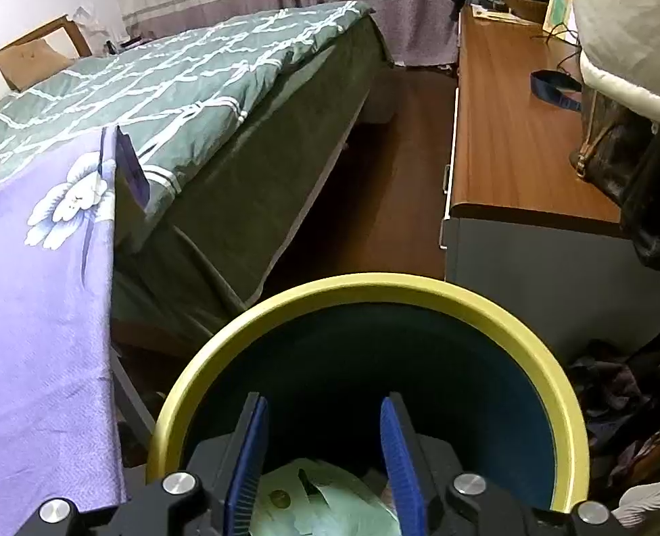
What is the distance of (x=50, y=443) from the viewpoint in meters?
0.16

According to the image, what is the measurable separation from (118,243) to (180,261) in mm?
135

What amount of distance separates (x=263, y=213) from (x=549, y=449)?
2.741ft

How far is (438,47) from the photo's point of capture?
2371mm

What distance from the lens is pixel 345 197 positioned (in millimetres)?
1629

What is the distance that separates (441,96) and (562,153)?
73.38 inches

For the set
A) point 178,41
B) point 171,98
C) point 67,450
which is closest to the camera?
point 67,450

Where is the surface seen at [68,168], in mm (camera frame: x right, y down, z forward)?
(-273, -111, 367)

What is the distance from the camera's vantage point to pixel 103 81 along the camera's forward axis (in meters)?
1.65

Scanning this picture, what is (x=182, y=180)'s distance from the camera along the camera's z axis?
706 mm

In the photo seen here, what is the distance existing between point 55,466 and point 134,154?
0.42 meters

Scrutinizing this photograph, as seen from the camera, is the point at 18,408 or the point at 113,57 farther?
the point at 113,57

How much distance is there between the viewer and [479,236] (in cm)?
53.3

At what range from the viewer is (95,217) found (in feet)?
0.98

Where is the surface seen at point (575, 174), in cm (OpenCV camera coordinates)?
(36.2, -14.6, 52.7)

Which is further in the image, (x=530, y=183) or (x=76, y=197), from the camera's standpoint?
(x=530, y=183)

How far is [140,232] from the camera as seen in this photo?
0.61 metres

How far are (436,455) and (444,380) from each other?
0.632 ft

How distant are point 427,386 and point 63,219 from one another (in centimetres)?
33.1

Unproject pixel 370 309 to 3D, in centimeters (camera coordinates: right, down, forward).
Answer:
(2.6, 2.7, 27.2)

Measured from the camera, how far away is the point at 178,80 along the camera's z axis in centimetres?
119.6

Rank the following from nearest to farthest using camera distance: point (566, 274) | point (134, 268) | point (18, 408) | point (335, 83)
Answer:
point (18, 408), point (566, 274), point (134, 268), point (335, 83)
